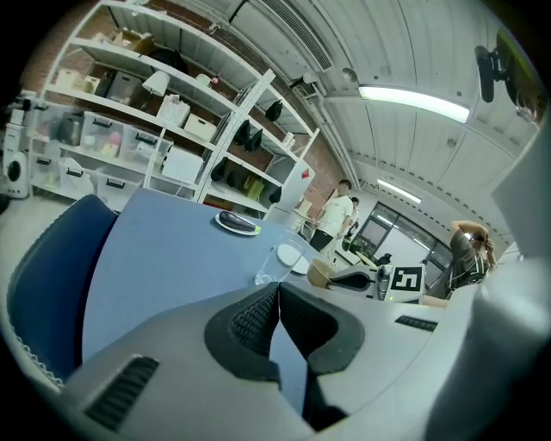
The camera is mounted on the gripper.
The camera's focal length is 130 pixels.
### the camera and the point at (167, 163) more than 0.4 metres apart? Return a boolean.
true

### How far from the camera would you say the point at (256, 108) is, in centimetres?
The camera is 152.0 centimetres from the point at (256, 108).

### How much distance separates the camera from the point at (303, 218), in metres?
It's roughly 2.698 metres from the lens.

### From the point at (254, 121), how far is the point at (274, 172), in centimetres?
93.2 centimetres

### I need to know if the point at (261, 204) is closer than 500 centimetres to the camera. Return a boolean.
true

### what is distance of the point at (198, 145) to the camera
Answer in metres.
Roughly 1.358 metres.

